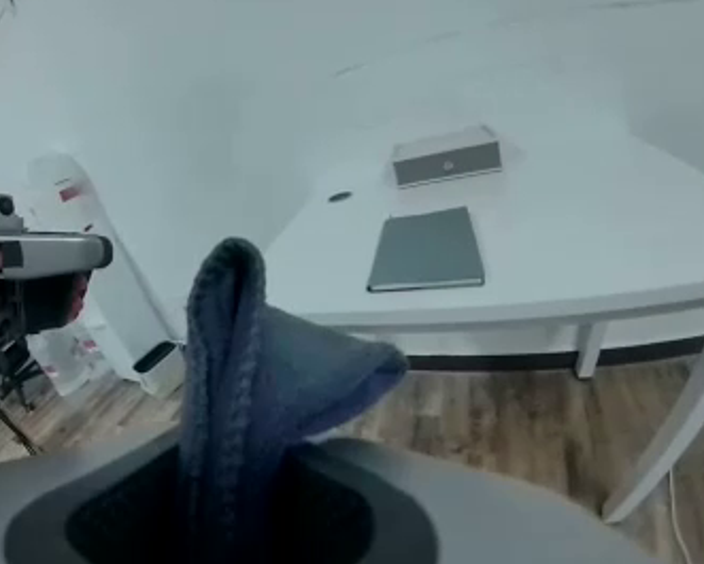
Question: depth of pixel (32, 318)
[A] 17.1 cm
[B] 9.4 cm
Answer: [A] 17.1 cm

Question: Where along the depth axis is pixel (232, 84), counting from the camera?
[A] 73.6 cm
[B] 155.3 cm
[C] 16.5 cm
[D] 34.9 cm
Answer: [A] 73.6 cm

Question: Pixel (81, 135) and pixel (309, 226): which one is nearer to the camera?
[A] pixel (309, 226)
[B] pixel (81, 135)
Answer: [A] pixel (309, 226)

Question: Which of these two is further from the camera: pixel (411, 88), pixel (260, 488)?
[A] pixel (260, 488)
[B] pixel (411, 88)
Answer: [B] pixel (411, 88)

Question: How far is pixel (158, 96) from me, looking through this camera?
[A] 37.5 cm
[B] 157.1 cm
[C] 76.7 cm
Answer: [C] 76.7 cm

